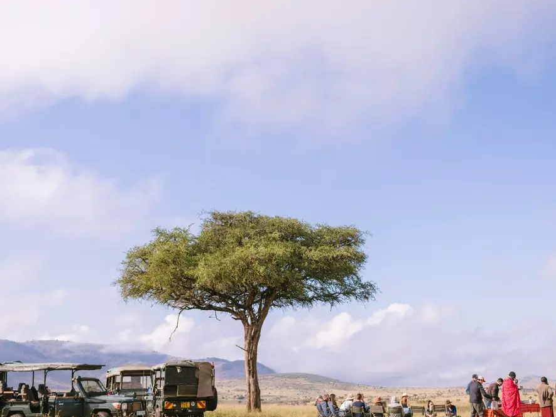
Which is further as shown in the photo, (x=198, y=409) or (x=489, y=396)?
(x=198, y=409)

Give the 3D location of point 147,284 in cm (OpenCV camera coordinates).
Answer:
(-762, 444, 3741)

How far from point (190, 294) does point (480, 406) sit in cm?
2047

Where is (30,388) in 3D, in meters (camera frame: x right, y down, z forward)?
(-9.73, 7.10, 25.39)

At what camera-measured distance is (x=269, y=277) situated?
119 ft

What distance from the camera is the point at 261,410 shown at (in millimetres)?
39572

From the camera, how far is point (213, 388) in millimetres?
30475

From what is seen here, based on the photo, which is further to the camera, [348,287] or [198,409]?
[348,287]

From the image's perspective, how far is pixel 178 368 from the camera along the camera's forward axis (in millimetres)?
29377

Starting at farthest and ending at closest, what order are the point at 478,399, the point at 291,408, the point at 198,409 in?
the point at 291,408 > the point at 198,409 > the point at 478,399

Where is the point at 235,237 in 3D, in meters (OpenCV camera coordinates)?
(-2.58, 1.79, 38.55)

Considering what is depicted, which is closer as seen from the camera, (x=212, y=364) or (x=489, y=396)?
(x=489, y=396)

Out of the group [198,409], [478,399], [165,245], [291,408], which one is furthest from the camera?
[291,408]

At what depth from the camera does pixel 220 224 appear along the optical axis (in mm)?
40331

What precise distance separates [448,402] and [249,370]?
1533 cm

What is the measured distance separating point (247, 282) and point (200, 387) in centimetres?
874

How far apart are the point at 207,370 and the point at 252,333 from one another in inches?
380

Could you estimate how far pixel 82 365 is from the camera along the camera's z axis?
81.1 ft

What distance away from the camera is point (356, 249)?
1533 inches

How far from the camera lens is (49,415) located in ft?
81.0

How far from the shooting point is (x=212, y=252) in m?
38.8

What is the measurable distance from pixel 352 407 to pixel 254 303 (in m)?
14.6

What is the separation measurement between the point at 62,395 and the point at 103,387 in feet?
6.62
